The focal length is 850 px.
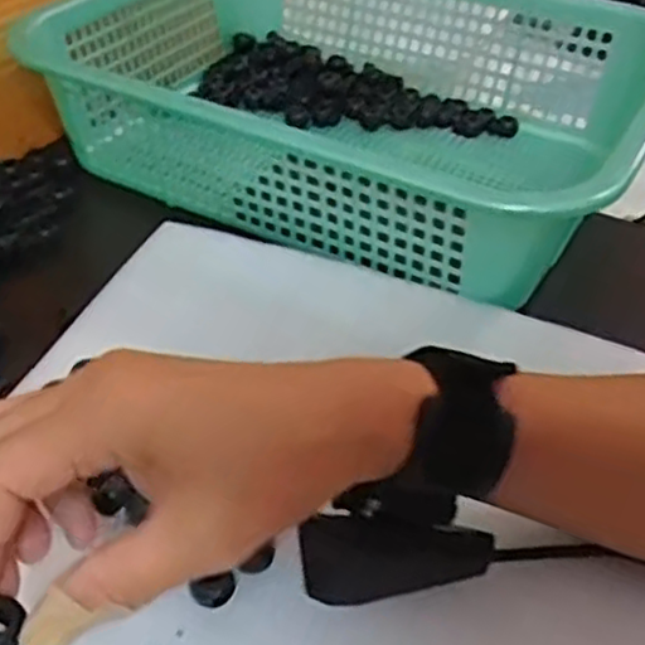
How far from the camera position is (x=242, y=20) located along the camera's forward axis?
0.733 metres

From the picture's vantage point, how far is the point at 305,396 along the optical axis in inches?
10.76

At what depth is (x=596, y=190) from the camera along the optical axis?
1.345ft

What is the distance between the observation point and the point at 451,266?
0.459m

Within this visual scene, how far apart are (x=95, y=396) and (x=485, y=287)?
26.7 centimetres

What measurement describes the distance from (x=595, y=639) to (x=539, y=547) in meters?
0.041

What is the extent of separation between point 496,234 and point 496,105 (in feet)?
0.883

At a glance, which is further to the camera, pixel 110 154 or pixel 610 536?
pixel 110 154

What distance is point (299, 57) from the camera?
2.274 ft

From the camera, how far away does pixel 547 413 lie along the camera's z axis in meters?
0.301

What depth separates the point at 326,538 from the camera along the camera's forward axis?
30.3 cm

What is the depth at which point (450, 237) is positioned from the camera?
44.3 centimetres

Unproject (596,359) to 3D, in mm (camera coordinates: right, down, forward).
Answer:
(140, 19, 447)

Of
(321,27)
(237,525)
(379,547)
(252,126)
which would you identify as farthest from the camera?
(321,27)

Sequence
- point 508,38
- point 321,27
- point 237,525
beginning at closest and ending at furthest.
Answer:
point 237,525 < point 508,38 < point 321,27

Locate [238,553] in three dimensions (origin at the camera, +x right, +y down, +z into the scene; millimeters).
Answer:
(-26, 70, 258)

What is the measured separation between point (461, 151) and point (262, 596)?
409 mm

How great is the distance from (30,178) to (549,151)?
1.222ft

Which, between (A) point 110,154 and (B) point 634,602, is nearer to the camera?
(B) point 634,602

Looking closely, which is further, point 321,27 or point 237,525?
point 321,27

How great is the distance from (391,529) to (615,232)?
328 millimetres

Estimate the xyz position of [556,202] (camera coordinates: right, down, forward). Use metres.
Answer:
(0.108, -0.056, 0.400)

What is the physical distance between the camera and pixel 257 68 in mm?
681
